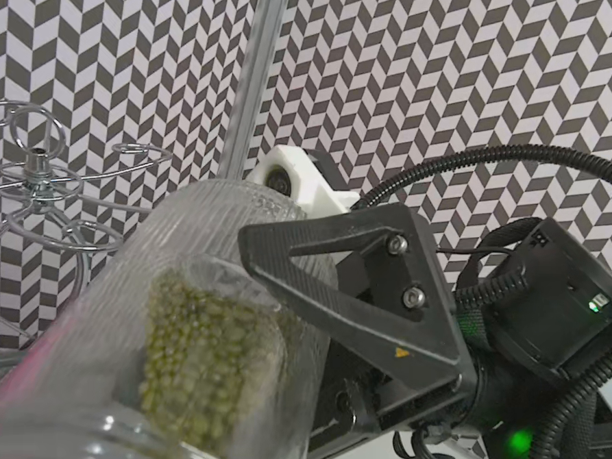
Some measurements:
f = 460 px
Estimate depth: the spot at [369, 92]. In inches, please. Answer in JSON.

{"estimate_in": 26.9}

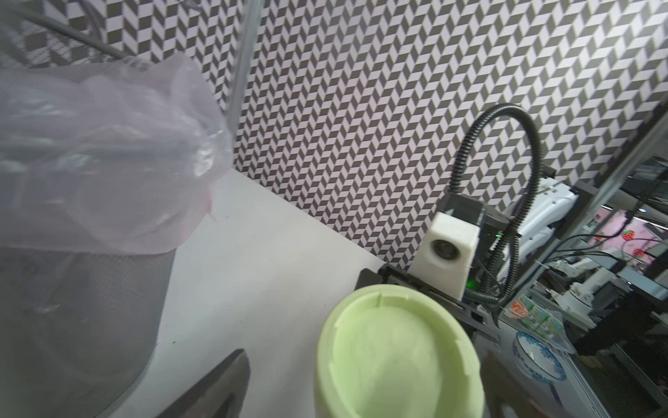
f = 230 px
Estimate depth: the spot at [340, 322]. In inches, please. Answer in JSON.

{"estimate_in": 4.3}

